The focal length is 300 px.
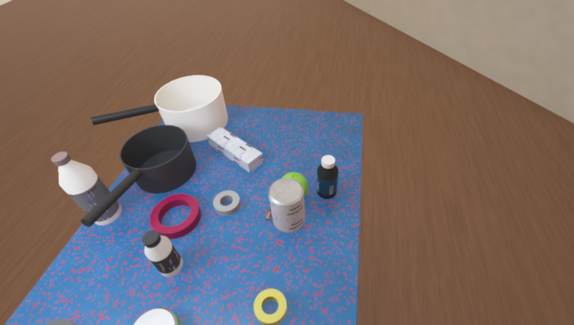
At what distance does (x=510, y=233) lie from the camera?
4.252 feet

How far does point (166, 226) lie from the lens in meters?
0.681

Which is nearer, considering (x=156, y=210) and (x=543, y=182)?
(x=156, y=210)

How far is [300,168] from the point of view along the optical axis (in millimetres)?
812

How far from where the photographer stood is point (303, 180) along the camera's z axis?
707mm

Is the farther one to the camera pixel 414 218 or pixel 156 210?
pixel 414 218

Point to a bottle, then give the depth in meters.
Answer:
(327, 177), 0.680 meters

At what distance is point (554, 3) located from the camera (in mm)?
1656

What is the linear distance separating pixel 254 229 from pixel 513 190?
4.592ft

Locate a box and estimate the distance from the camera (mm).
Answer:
[235, 149], 829 mm

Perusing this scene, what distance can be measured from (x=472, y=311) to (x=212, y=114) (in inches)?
45.12

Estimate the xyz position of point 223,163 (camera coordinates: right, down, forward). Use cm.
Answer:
(-18.1, 0.3, 84.5)

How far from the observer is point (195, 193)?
77.4 cm

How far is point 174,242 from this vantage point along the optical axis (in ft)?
2.222

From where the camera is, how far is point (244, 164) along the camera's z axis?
2.654 feet

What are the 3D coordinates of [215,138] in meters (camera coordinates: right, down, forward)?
(-0.207, -0.070, 0.868)

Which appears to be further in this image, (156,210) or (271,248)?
(156,210)

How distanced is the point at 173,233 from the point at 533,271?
1351mm

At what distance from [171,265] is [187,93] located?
1.994 feet
